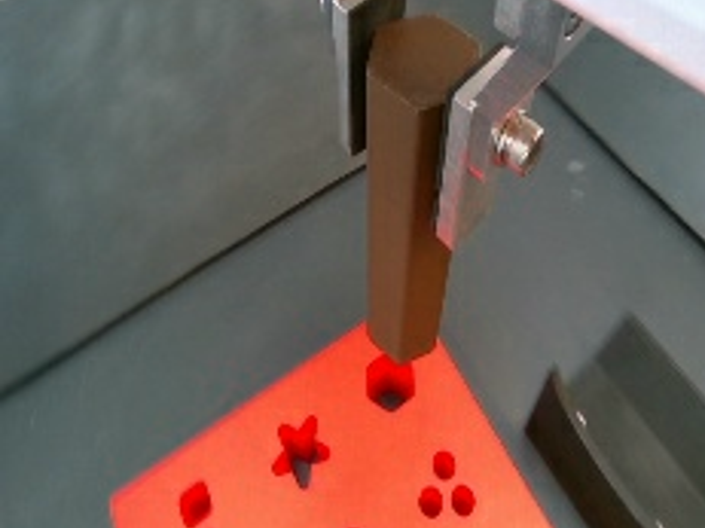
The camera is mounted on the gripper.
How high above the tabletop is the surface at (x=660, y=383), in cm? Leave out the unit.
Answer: 2.6
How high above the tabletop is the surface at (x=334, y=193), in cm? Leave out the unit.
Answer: 0.0
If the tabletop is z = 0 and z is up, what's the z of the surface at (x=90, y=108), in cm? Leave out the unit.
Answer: 10.3
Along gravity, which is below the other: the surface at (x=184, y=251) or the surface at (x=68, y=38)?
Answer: surface at (x=184, y=251)
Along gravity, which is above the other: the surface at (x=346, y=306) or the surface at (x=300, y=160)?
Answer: surface at (x=300, y=160)
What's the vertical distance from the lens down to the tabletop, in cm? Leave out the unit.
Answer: 35.4
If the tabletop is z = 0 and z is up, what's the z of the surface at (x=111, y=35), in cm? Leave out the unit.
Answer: 12.8
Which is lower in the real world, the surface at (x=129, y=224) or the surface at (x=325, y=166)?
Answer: surface at (x=325, y=166)
